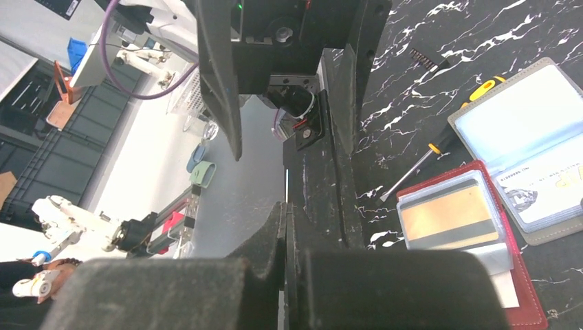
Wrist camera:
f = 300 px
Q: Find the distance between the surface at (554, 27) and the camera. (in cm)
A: 32.3 cm
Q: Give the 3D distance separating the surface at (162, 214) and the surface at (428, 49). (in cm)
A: 92.5 cm
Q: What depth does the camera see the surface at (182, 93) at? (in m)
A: 1.106 m
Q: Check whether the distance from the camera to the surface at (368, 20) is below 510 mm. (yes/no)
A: yes
